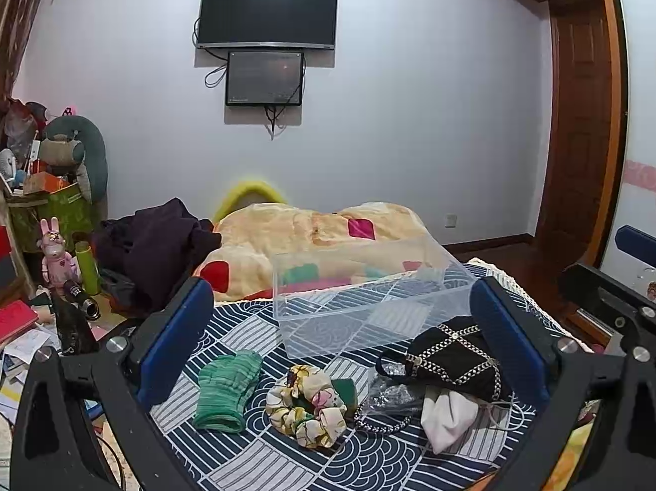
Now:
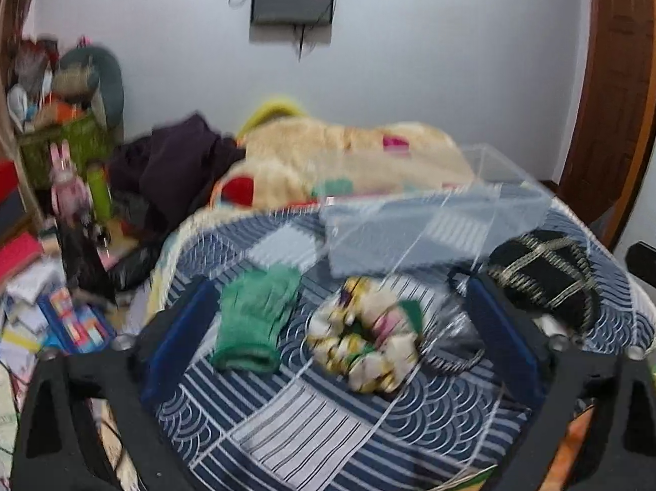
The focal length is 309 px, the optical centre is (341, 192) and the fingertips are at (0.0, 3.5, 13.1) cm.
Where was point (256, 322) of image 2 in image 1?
[226, 396]
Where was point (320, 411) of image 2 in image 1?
[277, 461]
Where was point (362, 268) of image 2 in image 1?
[313, 352]
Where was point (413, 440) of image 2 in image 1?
[347, 484]
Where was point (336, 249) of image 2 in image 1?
[290, 338]
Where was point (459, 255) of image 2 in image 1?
[398, 339]
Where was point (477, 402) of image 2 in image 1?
[403, 456]
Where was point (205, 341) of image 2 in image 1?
[188, 408]
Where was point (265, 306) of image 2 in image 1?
[233, 384]
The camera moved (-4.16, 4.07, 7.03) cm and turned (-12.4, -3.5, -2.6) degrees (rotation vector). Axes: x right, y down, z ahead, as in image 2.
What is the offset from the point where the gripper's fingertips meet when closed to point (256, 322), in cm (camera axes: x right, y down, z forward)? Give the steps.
Match in image 1: (226, 396)
Lens distortion: too large to triangulate
Depth by eye: about 22.5 cm
Right of the camera: about -6.9 cm
Down from the camera: about 10.4 cm
From the fingertips = (right, down, depth) - fingertips = (-6.9, 10.4, 22.5) - (0.0, 3.5, 13.1) = (-6.9, 6.9, 9.4) cm
Would closing now pinch that exact spot? no
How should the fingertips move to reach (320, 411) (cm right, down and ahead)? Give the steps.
Match in image 1: (277, 461)
Lens distortion: too large to triangulate
Depth by eye: about 17.9 cm
Right of the camera: about -1.5 cm
Down from the camera: about 15.6 cm
From the fingertips = (right, down, depth) - fingertips = (-1.5, 15.6, 17.9) - (0.0, 3.5, 13.1) = (-1.5, 12.1, 4.8) cm
Would closing now pinch that exact spot? no
